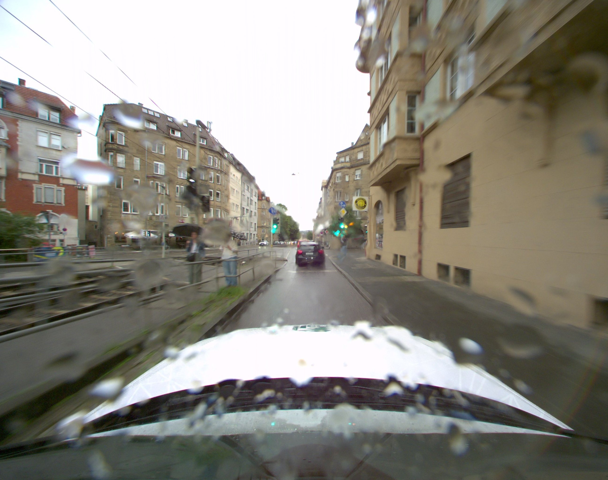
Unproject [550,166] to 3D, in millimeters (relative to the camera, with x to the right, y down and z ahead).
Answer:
(4306, -1259, 4049)

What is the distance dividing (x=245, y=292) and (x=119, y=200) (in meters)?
39.4

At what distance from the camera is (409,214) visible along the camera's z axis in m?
9.85

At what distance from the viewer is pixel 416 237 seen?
910 centimetres

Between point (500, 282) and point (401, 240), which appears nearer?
point (500, 282)

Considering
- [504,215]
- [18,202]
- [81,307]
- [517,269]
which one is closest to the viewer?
[517,269]

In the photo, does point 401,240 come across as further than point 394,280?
Yes

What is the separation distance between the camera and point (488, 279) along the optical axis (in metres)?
5.42

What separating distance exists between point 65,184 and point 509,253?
44.9 meters

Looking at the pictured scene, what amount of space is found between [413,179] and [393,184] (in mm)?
2420

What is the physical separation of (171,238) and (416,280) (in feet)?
137

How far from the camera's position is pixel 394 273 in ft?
30.2

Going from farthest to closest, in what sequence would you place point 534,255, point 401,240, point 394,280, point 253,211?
point 253,211 → point 401,240 → point 394,280 → point 534,255

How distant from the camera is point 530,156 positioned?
174 inches

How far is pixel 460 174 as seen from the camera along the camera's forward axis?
6.66m

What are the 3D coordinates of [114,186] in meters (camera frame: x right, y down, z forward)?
(-28.81, -7.63, 33.76)

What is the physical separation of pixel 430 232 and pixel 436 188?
4.96 feet

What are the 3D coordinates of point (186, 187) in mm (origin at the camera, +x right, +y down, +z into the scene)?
(-3856, -1616, 7223)

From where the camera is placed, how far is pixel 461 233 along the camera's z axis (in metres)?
6.41

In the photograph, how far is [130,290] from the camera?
7534 mm

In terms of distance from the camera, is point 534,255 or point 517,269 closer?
point 534,255

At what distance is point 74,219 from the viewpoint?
3079 cm

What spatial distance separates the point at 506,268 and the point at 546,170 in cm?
204
